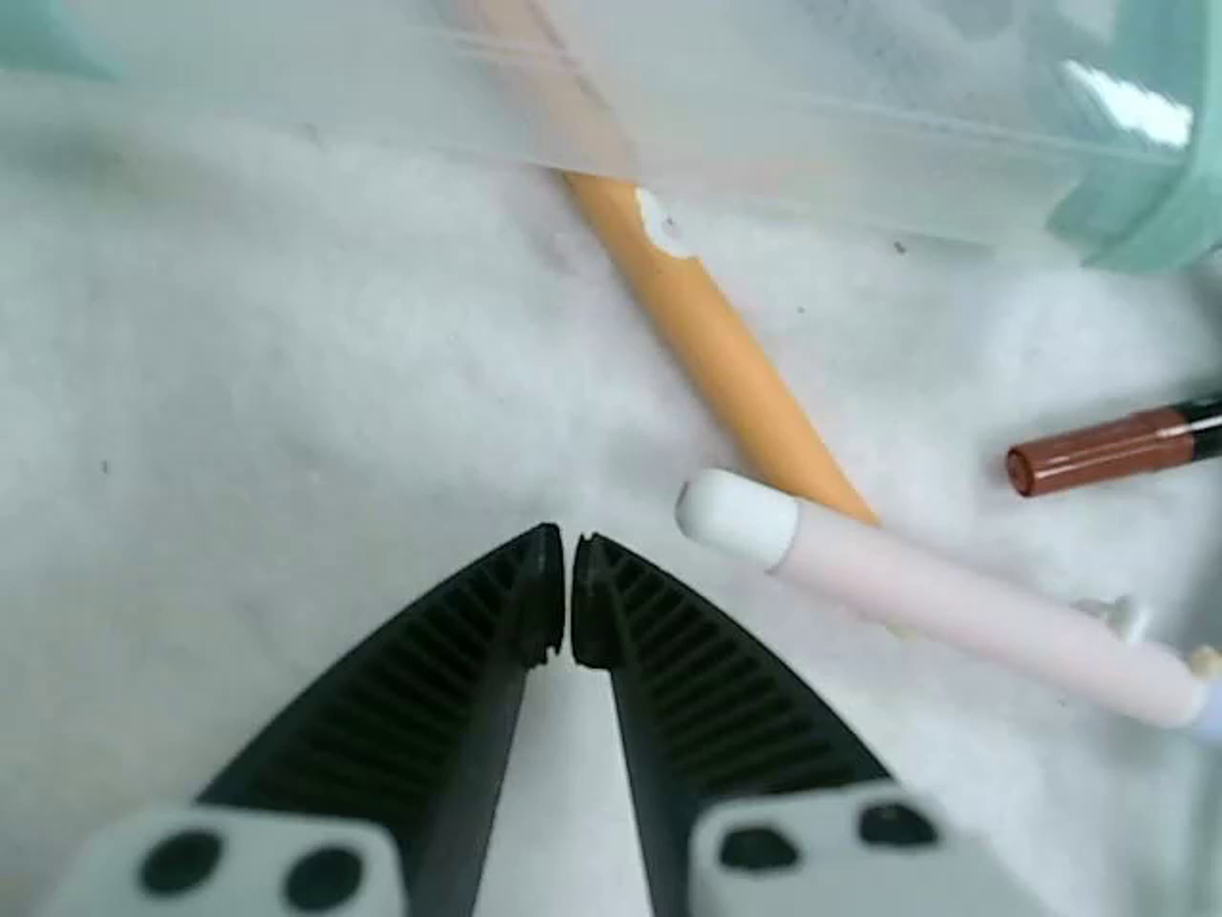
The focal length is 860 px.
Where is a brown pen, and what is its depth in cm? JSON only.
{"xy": [1117, 442], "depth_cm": 15.5}
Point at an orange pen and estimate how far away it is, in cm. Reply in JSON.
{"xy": [707, 335], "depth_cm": 15.3}
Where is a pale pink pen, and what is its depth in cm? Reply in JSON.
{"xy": [936, 597], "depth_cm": 14.4}
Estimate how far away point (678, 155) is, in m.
0.159
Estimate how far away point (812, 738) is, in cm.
9.4
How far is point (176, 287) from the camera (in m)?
0.160
